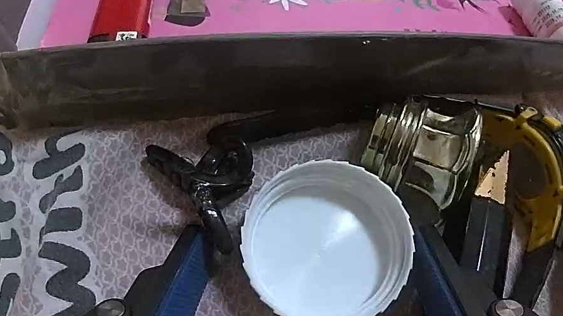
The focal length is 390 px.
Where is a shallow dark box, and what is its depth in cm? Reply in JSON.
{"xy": [295, 76], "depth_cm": 12.6}
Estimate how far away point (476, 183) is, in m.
0.127
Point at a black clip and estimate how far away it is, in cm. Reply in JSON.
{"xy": [210, 177], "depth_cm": 11.4}
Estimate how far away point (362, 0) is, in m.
0.173
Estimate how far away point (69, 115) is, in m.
0.115
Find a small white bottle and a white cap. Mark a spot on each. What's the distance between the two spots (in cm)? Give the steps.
Small white bottle: at (548, 7), depth ~ 17.0 cm
White cap: at (327, 244), depth ~ 11.1 cm
Difference in the image plane ~ 15.3 cm
Depth difference = 17.0 - 11.1 = 5.9 cm
Total distance = sqrt(difference in the image plane**2 + depth difference**2) = sqrt(15.3**2 + 5.9**2) = 16.4 cm
